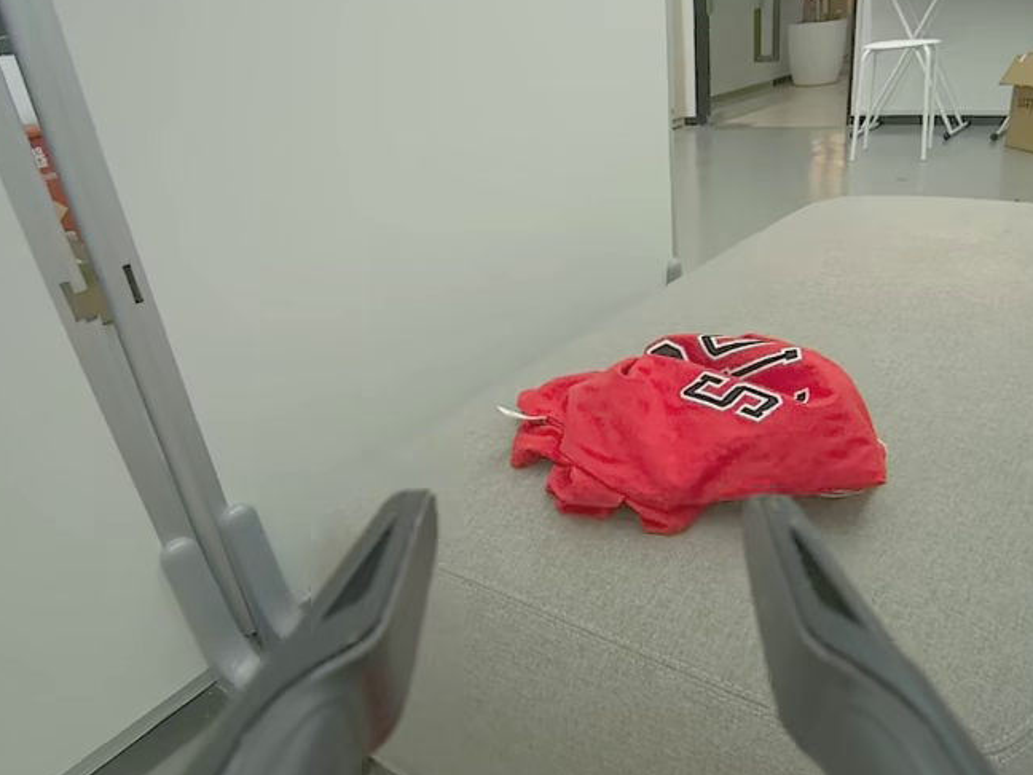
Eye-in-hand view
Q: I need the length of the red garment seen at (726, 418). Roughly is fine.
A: ~20 centimetres
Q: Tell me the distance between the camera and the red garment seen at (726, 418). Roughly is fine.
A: ~48 centimetres
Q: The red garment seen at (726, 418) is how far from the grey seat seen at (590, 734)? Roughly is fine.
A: ~21 centimetres
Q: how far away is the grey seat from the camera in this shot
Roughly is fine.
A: ~47 centimetres
